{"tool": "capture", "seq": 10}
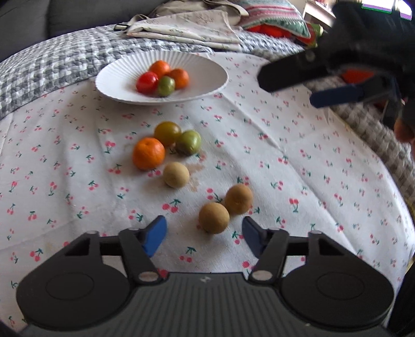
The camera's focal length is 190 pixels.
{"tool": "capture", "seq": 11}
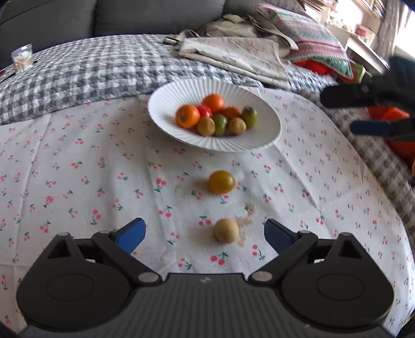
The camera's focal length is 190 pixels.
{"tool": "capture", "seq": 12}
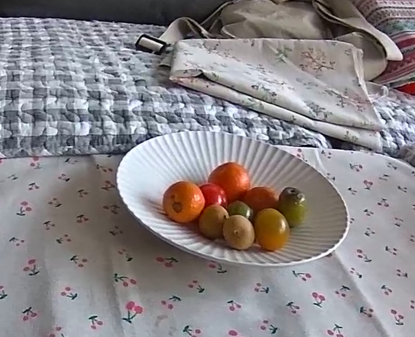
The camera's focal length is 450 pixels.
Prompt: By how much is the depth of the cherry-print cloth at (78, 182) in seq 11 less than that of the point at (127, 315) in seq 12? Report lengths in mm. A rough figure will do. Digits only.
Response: 91

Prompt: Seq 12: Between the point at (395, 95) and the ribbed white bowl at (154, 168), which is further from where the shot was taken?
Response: point at (395, 95)

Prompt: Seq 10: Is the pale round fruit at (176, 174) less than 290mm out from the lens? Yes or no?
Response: yes

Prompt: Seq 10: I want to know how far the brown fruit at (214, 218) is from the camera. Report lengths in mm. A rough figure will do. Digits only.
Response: 151

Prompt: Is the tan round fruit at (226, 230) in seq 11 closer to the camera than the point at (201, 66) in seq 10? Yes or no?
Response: yes

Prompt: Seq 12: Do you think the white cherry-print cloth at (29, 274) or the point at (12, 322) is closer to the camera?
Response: point at (12, 322)

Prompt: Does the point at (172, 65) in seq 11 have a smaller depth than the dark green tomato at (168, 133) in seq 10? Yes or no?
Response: no

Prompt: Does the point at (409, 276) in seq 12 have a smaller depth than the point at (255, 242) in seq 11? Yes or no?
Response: no

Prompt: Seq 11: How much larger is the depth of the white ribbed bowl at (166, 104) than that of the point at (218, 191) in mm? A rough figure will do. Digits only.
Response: 73

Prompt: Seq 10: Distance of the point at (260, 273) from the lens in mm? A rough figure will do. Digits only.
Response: 62

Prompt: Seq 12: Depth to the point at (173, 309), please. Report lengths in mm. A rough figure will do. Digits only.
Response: 316

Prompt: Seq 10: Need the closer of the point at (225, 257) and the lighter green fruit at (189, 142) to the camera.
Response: point at (225, 257)

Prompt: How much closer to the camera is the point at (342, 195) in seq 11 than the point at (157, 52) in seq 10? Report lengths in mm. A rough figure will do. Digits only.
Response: 69

